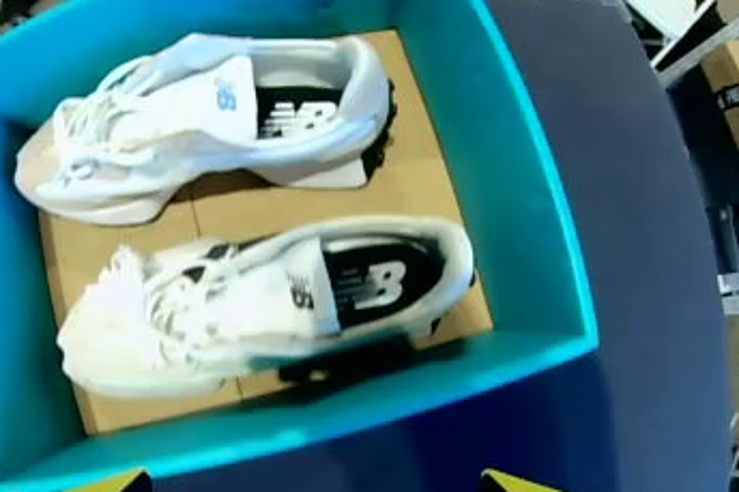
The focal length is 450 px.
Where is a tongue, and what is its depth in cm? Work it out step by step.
Pixel: (280, 299)
Edge pixels: (214, 309), (330, 284)
Size in the image = sqrt((330 - 214)^2 + (309 - 284)^2) = 119 px
Real size ≈ 6.6 cm
Distance from the camera = focal length * real size / size in the image = 450 * 6.6 / 119 = 25.0 cm
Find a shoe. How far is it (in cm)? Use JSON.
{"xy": [280, 108], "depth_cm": 30.5}
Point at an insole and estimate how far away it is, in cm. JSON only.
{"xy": [381, 273], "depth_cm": 29.8}
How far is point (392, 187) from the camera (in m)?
0.353
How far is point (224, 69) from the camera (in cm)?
26.5
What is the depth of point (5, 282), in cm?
28.1
